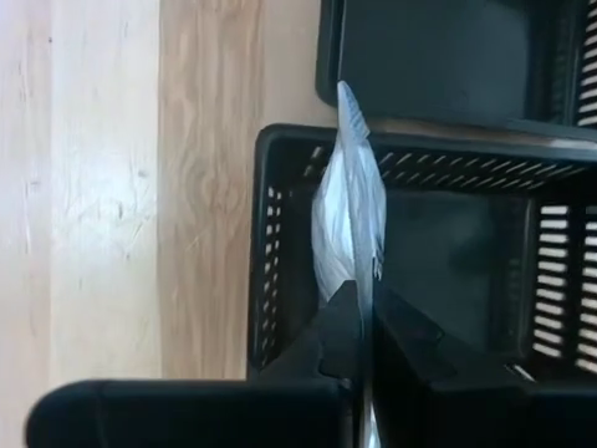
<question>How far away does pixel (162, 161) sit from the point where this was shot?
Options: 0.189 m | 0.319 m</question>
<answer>0.189 m</answer>
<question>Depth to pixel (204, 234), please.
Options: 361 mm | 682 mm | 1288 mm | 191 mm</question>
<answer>191 mm</answer>
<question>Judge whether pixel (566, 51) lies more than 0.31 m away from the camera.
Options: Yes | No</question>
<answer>No</answer>
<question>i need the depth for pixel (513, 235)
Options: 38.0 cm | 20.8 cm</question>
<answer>20.8 cm</answer>
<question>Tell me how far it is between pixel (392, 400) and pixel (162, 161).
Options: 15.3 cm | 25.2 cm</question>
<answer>15.3 cm</answer>
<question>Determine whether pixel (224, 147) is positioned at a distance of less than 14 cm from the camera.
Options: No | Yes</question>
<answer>No</answer>
